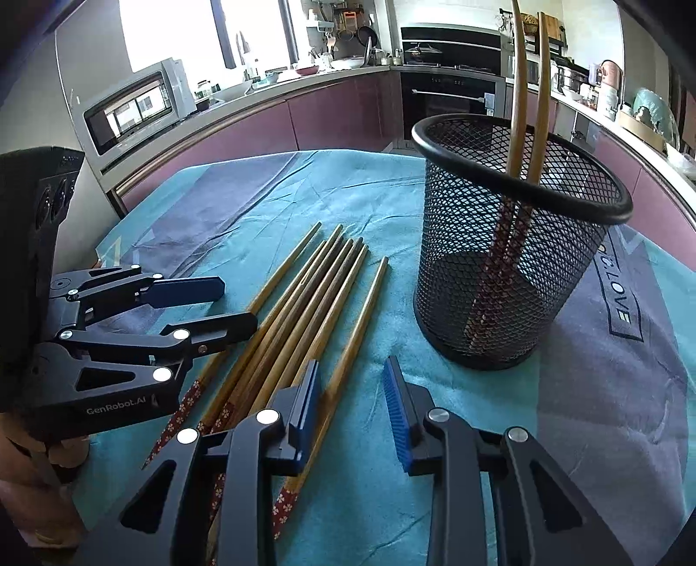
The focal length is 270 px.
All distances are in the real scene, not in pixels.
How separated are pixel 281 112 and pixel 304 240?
0.913m

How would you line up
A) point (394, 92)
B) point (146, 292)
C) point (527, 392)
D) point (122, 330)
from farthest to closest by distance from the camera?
point (394, 92)
point (122, 330)
point (146, 292)
point (527, 392)

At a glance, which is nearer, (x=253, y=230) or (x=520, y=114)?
(x=520, y=114)

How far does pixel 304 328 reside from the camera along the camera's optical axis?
0.465 feet

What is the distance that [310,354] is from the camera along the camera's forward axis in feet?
0.424

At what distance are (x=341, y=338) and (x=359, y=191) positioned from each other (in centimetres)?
15.0

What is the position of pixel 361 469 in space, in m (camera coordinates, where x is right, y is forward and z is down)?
(0.005, 0.097, 0.070)

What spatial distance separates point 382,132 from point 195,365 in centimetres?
212.9

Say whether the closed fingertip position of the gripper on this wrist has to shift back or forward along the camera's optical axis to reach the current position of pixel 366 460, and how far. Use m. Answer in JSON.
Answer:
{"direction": "back", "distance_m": 0.030}

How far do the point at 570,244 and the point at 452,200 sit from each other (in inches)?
1.66

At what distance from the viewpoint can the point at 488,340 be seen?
0.105 metres

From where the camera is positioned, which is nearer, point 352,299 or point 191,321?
point 191,321

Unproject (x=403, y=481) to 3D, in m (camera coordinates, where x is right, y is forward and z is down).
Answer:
(0.022, 0.091, 0.074)

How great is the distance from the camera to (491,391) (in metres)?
0.110

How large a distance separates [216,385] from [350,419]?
75 millimetres

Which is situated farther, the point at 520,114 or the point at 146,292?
the point at 146,292

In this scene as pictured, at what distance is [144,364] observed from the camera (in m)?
0.085

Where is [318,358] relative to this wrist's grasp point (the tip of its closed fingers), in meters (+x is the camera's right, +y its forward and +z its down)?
(-0.017, 0.002, -0.009)

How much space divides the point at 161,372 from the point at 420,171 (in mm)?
262

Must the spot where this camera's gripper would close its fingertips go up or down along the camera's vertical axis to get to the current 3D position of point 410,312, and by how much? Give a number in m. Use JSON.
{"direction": "up", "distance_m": 0.031}

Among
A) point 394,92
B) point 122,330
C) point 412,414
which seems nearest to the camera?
point 412,414

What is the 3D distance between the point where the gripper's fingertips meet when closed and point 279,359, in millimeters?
38

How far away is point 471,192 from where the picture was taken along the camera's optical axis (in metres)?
0.069

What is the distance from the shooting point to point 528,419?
97 mm

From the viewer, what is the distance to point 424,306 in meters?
0.128

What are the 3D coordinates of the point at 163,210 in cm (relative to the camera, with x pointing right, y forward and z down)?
(-25.9, 29.1, -12.8)

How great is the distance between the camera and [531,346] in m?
0.111
